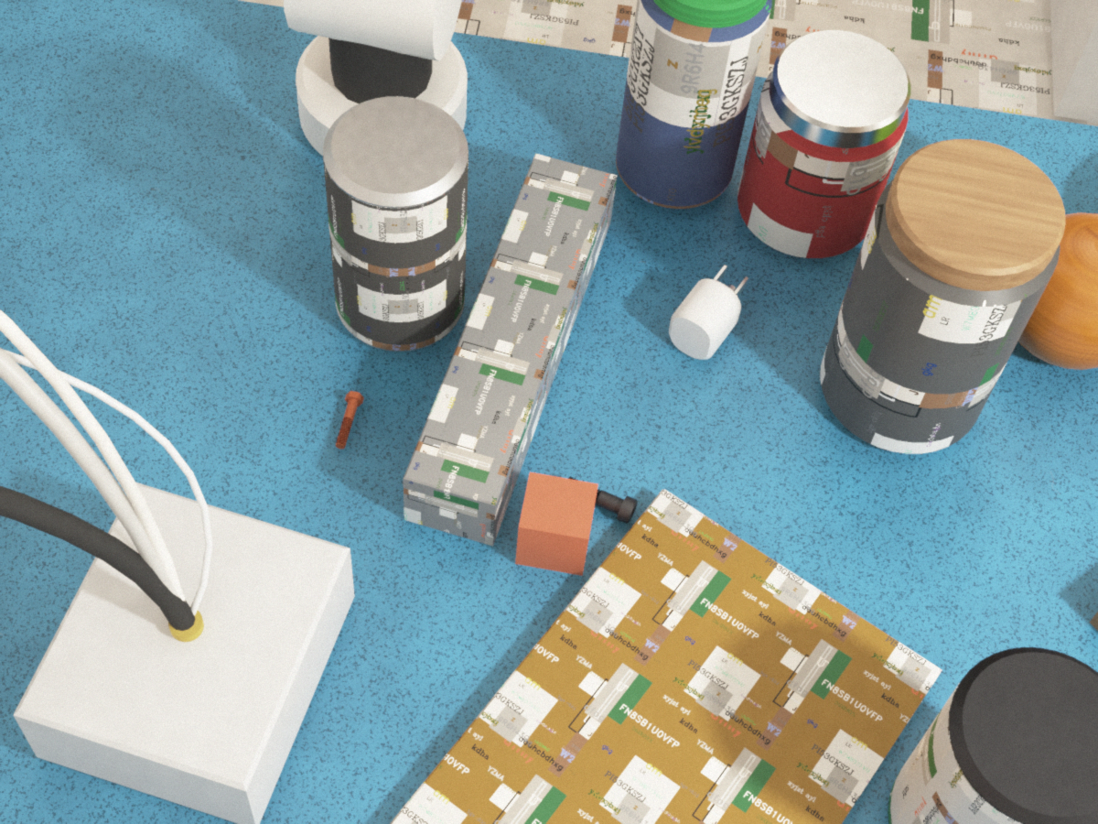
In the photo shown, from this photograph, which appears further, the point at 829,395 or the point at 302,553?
the point at 829,395

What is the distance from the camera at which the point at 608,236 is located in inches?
34.92

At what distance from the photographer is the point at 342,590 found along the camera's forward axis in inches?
28.89

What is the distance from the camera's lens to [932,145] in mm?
735

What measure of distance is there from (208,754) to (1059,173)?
566mm

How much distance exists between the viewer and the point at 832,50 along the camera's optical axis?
0.83 meters

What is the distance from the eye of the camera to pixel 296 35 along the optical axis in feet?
3.12

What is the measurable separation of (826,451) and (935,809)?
0.703 feet

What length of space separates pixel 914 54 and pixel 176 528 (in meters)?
1.61

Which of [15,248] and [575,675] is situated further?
[15,248]

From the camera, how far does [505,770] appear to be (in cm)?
71.4

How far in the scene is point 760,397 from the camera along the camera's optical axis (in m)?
0.84

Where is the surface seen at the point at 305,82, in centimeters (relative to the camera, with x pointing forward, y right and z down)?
(88.6, -13.0, -17.6)

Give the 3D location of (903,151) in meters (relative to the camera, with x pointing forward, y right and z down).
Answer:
(0.932, 0.199, -0.146)

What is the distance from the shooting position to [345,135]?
2.473 ft

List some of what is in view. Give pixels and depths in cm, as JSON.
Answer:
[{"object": "jar", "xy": [941, 294], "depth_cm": 71.5}, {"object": "block", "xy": [555, 524], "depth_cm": 75.0}]

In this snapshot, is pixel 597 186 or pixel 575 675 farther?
pixel 597 186

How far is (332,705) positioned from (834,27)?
1596 millimetres
